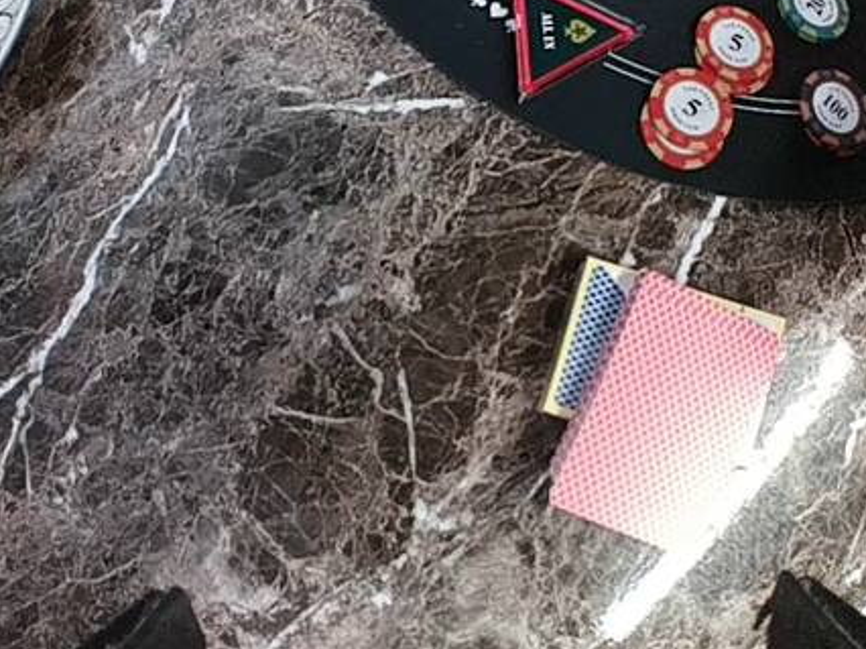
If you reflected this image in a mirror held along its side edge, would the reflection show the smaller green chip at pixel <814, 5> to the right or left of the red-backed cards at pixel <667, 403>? Left.
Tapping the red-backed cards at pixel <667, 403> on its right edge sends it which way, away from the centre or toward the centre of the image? Toward the centre.
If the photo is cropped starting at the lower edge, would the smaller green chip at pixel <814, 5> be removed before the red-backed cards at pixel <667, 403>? No.
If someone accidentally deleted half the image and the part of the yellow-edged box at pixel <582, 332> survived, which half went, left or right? Left.
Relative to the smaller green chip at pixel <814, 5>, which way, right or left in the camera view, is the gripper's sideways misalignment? Left.
